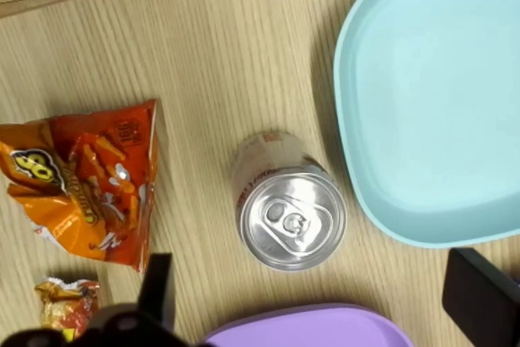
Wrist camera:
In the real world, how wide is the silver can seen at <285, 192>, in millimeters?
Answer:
51 mm
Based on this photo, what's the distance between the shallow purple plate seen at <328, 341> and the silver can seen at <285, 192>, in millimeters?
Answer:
191 mm
